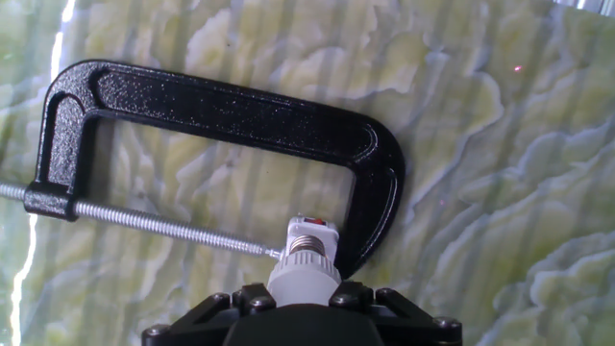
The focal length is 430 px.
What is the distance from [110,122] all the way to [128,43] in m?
0.066

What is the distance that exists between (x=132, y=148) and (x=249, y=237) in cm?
12.4

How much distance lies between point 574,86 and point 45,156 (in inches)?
16.90

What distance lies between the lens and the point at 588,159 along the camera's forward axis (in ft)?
1.180

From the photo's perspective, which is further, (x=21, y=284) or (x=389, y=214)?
(x=21, y=284)

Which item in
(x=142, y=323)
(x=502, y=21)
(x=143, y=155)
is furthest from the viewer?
(x=142, y=323)

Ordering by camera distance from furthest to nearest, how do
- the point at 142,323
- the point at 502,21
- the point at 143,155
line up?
the point at 142,323
the point at 143,155
the point at 502,21

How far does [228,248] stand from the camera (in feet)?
1.174

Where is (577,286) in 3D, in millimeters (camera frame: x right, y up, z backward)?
(232, -103, -379)

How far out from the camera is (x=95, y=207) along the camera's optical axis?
355 mm

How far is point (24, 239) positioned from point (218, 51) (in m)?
0.239

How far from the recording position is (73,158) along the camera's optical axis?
1.158 ft

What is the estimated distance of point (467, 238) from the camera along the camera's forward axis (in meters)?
0.374

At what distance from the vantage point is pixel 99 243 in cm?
38.3

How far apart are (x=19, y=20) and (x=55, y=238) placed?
7.25 inches

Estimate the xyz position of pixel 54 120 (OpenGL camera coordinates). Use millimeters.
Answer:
(-206, 39, -350)

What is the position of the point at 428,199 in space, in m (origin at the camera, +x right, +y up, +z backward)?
(0.100, -0.026, -0.369)

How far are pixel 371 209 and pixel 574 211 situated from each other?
0.566ft

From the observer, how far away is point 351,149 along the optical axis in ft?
1.145

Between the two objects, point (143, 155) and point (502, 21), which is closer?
point (502, 21)

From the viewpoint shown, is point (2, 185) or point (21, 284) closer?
point (2, 185)

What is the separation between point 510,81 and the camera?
1.148ft

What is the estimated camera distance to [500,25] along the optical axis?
1.125ft
